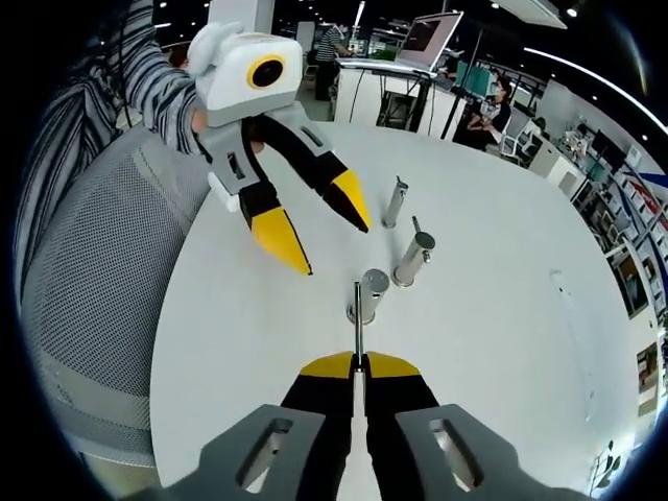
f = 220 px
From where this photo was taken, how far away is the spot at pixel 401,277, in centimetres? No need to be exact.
I'd estimate 22cm.
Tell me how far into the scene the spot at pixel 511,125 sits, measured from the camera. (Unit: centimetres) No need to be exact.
It's roughly 163cm from the lens.
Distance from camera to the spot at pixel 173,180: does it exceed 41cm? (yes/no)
no
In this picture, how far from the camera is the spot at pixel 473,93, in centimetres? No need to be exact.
Roughly 114cm.
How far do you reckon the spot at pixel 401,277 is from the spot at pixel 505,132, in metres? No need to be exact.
I'd say 2.60m.
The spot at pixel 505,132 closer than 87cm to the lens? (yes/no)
no
